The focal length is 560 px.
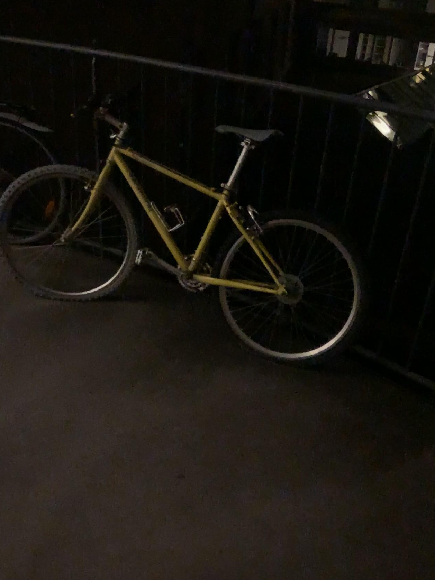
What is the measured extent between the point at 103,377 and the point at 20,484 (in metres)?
0.52

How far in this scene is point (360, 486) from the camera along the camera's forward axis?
5.74ft

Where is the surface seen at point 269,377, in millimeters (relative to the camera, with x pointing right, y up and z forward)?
(202, -344, 2182)

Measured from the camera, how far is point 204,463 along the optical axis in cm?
181

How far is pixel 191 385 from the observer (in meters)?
2.13

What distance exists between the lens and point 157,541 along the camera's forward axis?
5.14ft

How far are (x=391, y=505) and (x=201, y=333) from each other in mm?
1030

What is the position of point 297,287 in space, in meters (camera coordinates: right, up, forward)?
(0.33, 0.01, 2.26)

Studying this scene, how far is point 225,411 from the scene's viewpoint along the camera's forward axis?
2014 mm

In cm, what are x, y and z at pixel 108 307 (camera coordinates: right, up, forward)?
(-49, -8, 253)

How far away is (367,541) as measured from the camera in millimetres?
1595

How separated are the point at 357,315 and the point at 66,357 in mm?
1160

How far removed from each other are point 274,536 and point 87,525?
20.9 inches

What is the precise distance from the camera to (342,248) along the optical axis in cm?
212

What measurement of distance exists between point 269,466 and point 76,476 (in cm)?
60

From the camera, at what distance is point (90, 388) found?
2087mm

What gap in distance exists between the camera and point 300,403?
206 cm

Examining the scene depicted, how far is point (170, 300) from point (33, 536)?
125 cm
